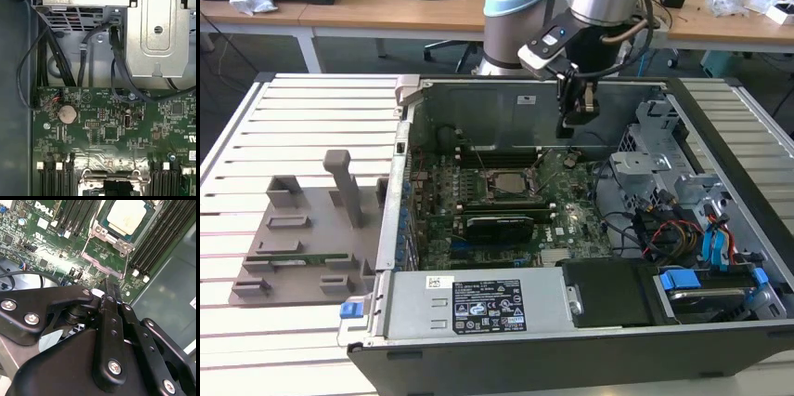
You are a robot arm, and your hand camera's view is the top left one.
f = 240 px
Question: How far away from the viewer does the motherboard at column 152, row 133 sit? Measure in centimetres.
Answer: 26.8

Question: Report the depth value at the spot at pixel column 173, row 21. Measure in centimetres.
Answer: 18.1

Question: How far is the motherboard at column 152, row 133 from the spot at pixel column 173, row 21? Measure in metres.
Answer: 0.133

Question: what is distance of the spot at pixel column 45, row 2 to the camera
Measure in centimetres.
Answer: 18.4

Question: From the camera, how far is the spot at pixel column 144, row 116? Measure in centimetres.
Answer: 26.8

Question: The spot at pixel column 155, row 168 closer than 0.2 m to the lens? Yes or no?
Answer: No

